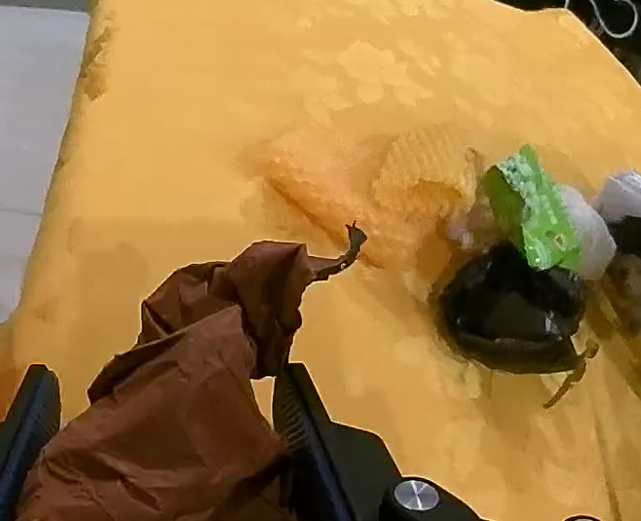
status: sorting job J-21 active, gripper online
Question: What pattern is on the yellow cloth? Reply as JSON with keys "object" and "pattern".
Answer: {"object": "yellow cloth", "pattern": "faint floral"}

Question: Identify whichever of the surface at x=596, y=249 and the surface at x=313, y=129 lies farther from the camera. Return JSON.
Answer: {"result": "surface at x=313, y=129"}

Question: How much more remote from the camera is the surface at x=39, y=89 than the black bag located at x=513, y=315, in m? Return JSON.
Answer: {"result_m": 0.690}

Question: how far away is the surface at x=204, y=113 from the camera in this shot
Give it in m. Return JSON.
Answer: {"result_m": 0.297}

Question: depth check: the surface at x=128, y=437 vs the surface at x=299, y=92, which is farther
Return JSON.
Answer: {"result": "surface at x=299, y=92"}

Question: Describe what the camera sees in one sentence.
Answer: A gripper is at a crumpled brown piece of material over a yellow cloth-covered surface, with a small pile of crumpled plastic and wrappers to the right.

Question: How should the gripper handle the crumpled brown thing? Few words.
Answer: Pinch a fold and lift slowly.

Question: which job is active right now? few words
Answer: Job J-21

